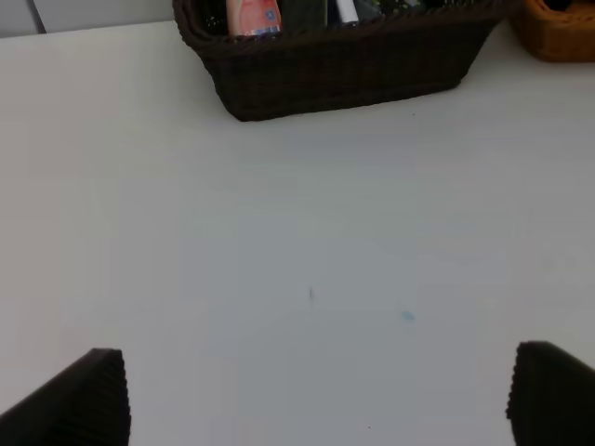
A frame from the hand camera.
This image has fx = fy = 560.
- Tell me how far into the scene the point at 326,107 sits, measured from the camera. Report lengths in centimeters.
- It's about 50.3 cm away.
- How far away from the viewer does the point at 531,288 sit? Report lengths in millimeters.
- Maybe 399 mm.
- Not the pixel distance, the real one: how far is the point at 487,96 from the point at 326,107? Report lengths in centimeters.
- Roughly 14.7 cm.
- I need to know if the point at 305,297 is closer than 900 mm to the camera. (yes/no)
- yes
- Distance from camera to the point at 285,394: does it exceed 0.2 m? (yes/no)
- yes
